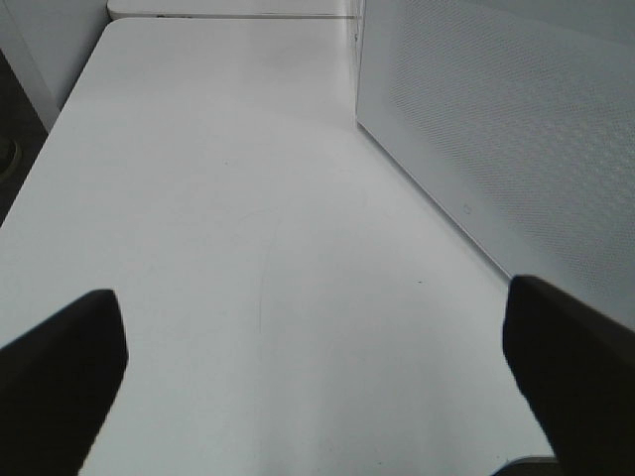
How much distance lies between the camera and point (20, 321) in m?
0.402

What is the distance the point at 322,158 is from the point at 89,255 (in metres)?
0.247

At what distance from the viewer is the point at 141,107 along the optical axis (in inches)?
22.98

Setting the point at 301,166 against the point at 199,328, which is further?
the point at 301,166

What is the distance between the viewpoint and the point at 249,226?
46.5 cm

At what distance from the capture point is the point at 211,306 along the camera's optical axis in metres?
0.410

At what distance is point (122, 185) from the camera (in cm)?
50.0

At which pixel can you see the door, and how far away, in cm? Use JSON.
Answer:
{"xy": [496, 139], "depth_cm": 36.9}

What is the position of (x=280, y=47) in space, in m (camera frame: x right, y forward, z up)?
(-0.048, 0.666, 0.230)

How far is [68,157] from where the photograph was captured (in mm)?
529

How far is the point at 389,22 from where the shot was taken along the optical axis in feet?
1.418

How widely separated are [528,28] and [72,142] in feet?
1.527

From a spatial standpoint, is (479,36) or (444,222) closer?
(479,36)

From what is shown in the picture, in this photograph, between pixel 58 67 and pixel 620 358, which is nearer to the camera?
pixel 620 358

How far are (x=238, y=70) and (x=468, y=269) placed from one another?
1.263 ft

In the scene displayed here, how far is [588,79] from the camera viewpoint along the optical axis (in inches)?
11.25

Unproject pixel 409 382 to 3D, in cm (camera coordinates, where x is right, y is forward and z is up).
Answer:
(7.0, 36.9, -12.4)

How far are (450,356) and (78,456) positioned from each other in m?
0.327
